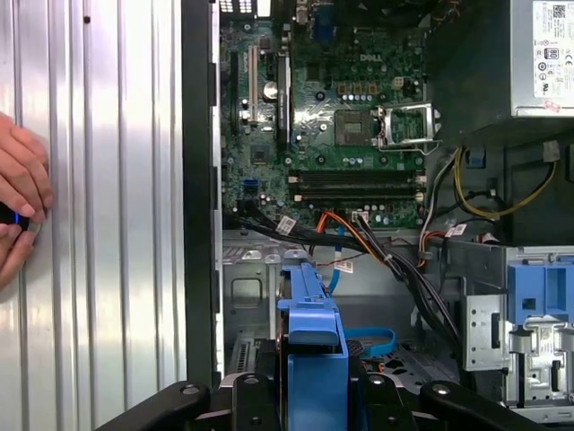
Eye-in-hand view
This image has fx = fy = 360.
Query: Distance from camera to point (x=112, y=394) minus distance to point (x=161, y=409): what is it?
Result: about 34.0cm
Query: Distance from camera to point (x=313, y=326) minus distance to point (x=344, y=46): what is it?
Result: about -30.3cm
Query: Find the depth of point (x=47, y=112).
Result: about 42.3cm
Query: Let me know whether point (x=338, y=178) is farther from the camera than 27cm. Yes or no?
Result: yes
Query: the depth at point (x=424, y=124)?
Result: about 41.7cm
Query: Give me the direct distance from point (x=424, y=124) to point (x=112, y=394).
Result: about 49.9cm
